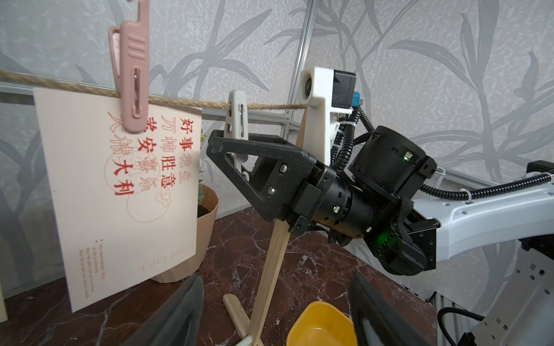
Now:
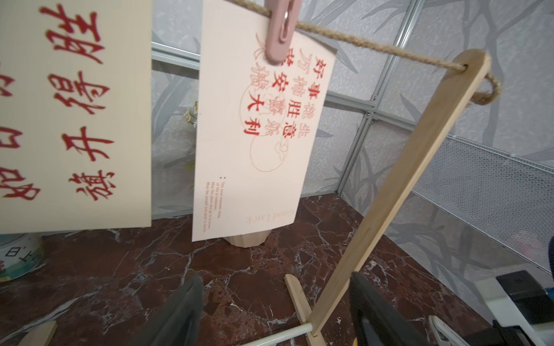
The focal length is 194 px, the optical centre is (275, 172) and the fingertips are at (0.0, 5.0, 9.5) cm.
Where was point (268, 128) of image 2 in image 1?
[143, 184]
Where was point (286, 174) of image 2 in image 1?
[174, 217]
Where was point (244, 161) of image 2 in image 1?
[123, 219]
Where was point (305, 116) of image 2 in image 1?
[182, 165]
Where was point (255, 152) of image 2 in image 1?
[133, 208]
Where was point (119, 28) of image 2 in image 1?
out of view
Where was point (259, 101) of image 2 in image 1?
[127, 165]
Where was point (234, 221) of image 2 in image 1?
[124, 275]
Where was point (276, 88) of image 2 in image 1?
[144, 150]
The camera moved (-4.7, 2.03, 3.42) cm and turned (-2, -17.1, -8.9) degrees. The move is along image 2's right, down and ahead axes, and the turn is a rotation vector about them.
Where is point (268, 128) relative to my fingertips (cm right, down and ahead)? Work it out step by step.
Match in image 1: (143, 184)
Lens distortion: small
With the camera's turn undone = (143, 184) rotated by (2, 17.1, 8.9) degrees = (215, 162)
Shift in x = 215 − 268 = -53 px
Pixels from centre = 215 − 275 = -60 px
Depth = (focal length × move right − pixels from centre × move ahead) ÷ shift = (194 × (-4.7) − (-60) × 3.42) ÷ (-53) = (-911.8 − (-205.2)) ÷ (-53) = -706.6 ÷ (-53) = 13.3 cm
Right of the camera ≈ -0.5 cm
Down from the camera ≈ -2.8 cm
From the fingertips = (right, down, depth) − fingertips = (-0.5, -2.8, 13.3) − (0.0, 5.0, 9.5) = (-0.5, -7.8, 3.8) cm
Between the fingers? no
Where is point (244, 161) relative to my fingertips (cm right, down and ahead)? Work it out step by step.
Match in image 1: (123, 219)
Lens distortion: small
With the camera's turn undone = (123, 219) rotated by (2, 17.1, 8.9) degrees = (197, 189)
Shift in x = 197 − 244 = -47 px
Pixels from centre = 197 − 275 = -78 px
Depth = (focal length × move right − pixels from centre × move ahead) ÷ shift = (194 × (-4.7) − (-78) × 3.42) ÷ (-47) = (-911.8 − (-266.76)) ÷ (-47) = -645.04 ÷ (-47) = 13.7 cm
Right of the camera = (x − centre x) × depth ÷ focal length = (244 − 275) × 13.7 ÷ 194 = -2.2 cm
Down from the camera = (y − centre y) × depth ÷ focal length = (161 − 172) × 13.7 ÷ 194 = -0.8 cm
From the fingertips = (right, down, depth) − fingertips = (-2.2, -0.8, 13.7) − (0.0, 5.0, 9.5) = (-2.2, -5.8, 4.2) cm
Between the fingers? no
